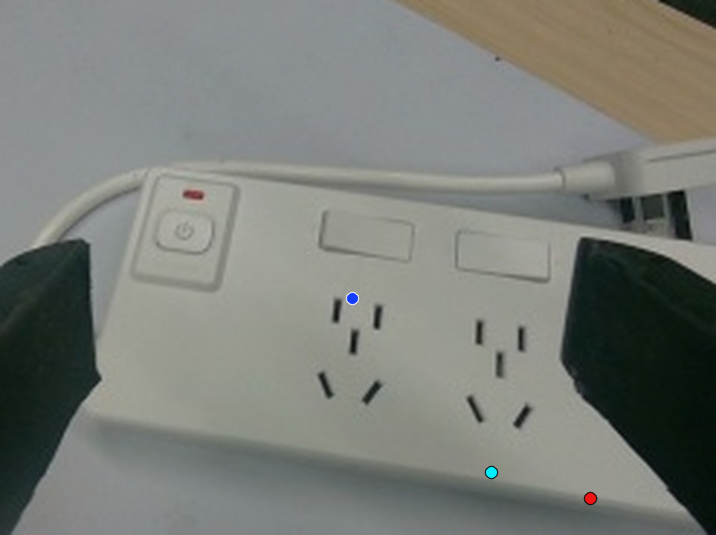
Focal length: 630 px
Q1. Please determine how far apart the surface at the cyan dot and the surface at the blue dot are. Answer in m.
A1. Approximately 0.062m.

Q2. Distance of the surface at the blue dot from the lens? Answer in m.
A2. 0.197m.

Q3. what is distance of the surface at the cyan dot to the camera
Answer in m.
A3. The camera is 0.184m from the surface at the cyan dot.

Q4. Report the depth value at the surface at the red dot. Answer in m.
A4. Approximately 0.185m.

